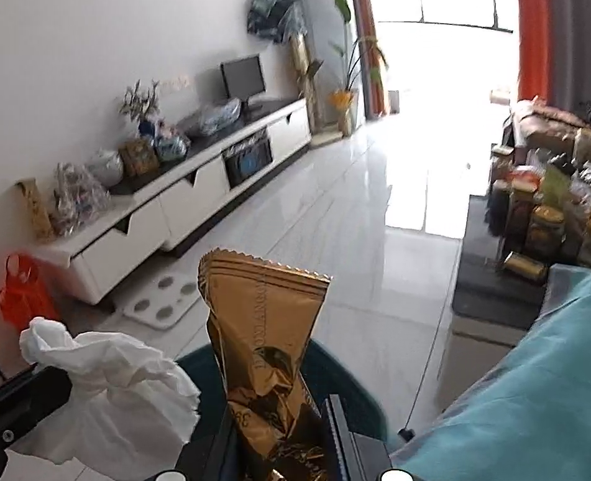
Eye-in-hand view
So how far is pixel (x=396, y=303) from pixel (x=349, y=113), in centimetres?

~219.3 centimetres.

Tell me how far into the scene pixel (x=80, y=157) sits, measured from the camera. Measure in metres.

~1.585 metres.

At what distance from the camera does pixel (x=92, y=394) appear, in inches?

~5.2 inches.

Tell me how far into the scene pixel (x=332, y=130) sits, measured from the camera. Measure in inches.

~123.9 inches.

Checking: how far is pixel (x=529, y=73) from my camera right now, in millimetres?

~2650 millimetres.

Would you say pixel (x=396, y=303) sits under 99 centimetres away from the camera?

Nope.

